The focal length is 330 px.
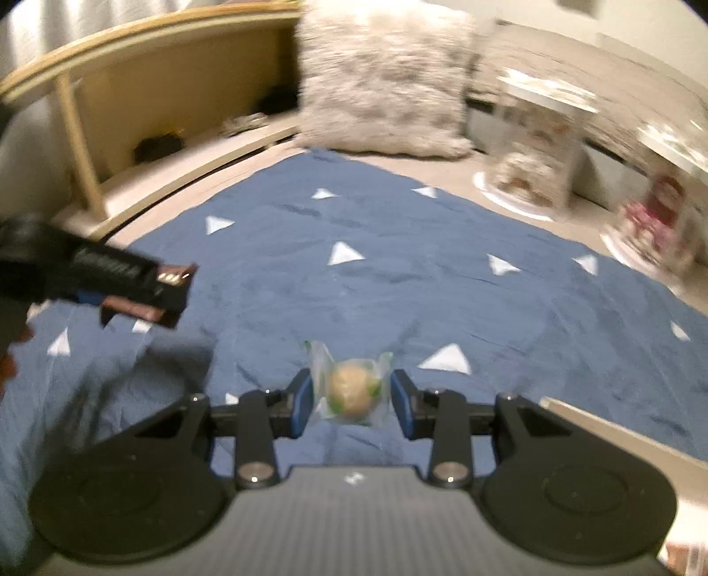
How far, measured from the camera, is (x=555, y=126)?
419 millimetres

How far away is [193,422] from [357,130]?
0.608 metres

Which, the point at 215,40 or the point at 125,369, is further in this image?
the point at 215,40

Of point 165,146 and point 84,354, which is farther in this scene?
point 165,146

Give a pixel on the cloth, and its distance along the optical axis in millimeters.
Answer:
[398, 275], 353 millimeters

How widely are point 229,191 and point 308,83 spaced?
0.295 m

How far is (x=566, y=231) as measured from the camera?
0.480 meters

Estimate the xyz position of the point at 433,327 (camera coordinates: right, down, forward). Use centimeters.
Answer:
(7.3, 2.4, 30.6)

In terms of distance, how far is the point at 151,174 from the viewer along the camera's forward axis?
0.498 meters

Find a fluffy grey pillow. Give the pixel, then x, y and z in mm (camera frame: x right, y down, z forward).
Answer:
(381, 80), at (46, -411, 507)

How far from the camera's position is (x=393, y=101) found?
52.9cm

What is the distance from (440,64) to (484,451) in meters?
0.662

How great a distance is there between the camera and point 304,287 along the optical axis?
33.2cm

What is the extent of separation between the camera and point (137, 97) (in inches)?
19.53

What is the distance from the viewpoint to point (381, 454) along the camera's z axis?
0.731ft

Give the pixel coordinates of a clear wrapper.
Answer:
(352,390)

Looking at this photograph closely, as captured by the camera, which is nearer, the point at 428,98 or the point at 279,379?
the point at 279,379

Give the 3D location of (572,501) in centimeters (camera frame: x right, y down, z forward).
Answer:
(3.9, 3.6, 4.1)

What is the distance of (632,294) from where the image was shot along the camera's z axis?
318mm

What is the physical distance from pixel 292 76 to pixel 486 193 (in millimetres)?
721
